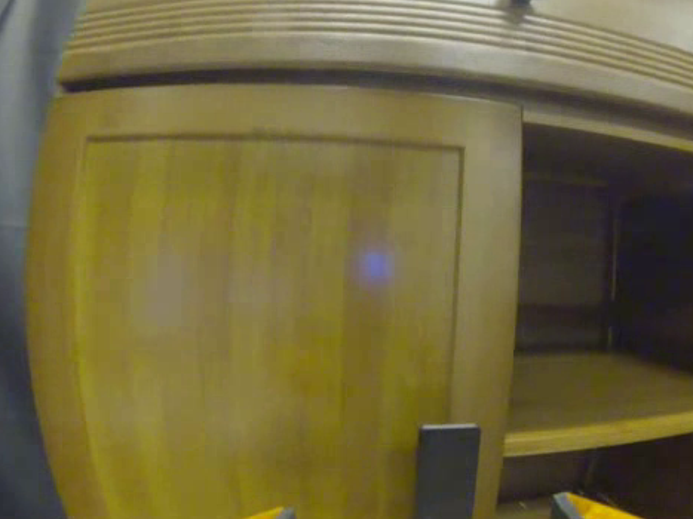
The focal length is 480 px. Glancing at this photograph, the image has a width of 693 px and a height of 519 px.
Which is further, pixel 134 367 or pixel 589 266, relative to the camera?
pixel 589 266

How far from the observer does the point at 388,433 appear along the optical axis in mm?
239

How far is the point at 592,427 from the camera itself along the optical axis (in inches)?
10.42

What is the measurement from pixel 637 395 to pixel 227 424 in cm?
31.9

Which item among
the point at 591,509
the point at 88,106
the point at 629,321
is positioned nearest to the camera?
the point at 591,509

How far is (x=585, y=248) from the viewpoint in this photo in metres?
0.577

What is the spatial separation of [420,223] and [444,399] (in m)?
0.107

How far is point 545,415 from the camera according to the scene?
11.64 inches

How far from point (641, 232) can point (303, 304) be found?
48.0cm

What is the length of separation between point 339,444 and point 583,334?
18.54 inches

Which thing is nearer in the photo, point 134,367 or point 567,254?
point 134,367

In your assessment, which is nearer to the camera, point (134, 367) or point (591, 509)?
point (591, 509)

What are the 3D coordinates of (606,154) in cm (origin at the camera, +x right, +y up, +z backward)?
(19.6, 9.4, -31.6)

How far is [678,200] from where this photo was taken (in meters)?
0.431

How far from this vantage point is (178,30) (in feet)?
0.788

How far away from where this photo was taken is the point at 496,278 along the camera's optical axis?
23.8cm

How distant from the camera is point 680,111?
0.241 metres

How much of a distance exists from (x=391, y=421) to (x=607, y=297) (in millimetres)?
475

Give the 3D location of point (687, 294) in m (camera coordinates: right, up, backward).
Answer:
(0.362, -0.041, -0.410)

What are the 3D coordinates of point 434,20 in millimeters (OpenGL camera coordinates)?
(46, 160, -242)

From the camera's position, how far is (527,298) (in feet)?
1.897

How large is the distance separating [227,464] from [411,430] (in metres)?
0.106

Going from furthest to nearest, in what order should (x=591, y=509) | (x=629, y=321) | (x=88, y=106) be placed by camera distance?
(x=629, y=321)
(x=88, y=106)
(x=591, y=509)
